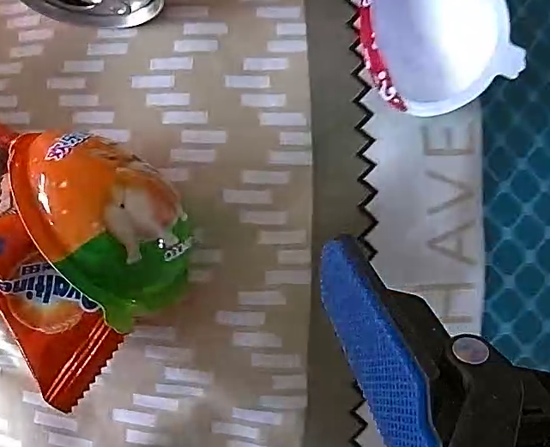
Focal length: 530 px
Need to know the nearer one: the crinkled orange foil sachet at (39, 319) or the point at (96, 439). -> The crinkled orange foil sachet at (39, 319).
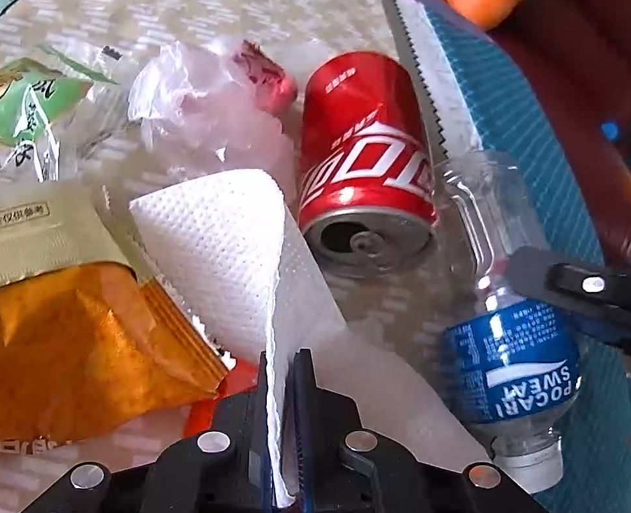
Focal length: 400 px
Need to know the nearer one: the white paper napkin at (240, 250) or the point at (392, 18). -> The white paper napkin at (240, 250).
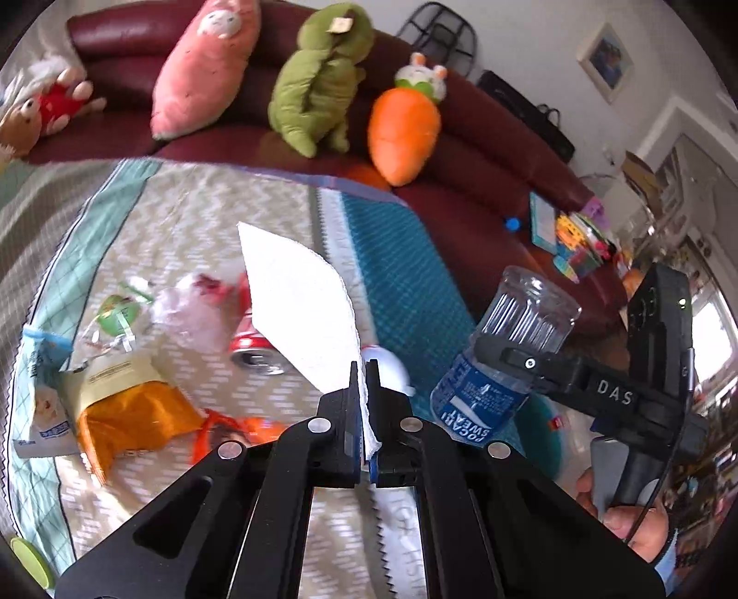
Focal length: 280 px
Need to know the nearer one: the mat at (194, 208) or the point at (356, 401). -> The point at (356, 401).
